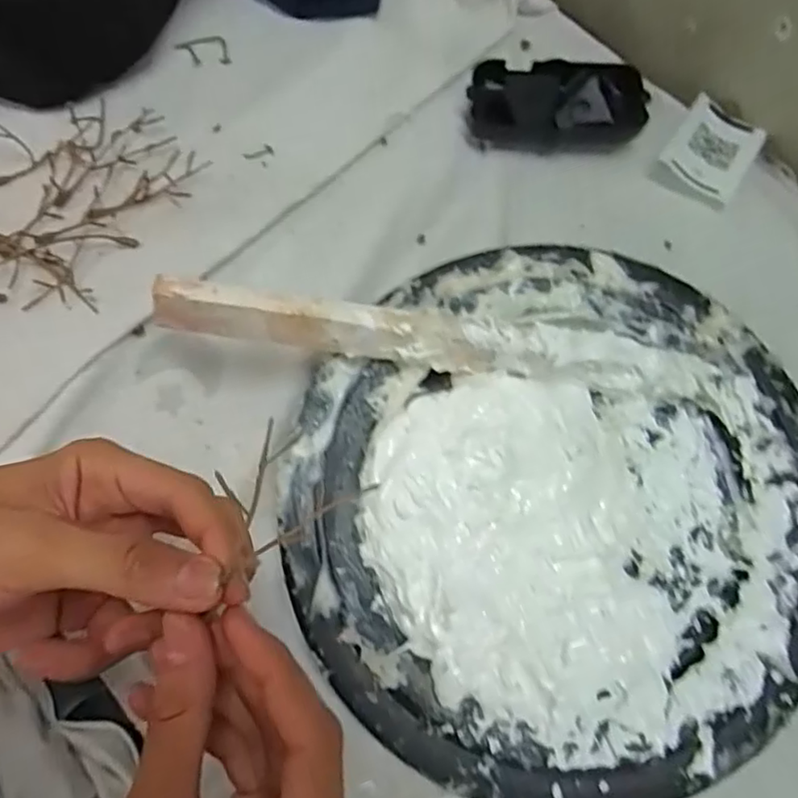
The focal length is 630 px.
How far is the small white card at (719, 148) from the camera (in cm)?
40.5
